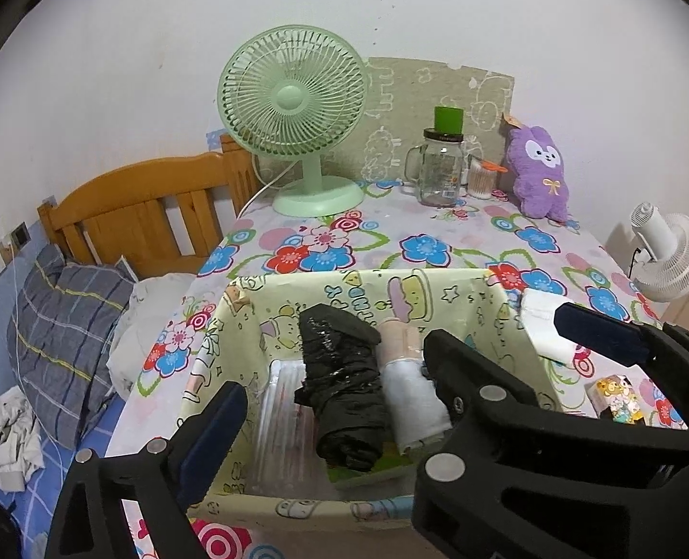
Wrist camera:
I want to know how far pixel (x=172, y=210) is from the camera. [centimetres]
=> Close to 69.1 centimetres.
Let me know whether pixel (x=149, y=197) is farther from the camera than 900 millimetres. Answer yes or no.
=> no
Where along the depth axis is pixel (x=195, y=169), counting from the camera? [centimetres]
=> About 60.0 centimetres from the camera.
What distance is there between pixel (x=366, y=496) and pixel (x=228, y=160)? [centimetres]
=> Best guess: 64.3 centimetres.
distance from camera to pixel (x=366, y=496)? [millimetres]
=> Its depth is about 158 millimetres.
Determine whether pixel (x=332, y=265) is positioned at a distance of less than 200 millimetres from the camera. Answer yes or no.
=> no
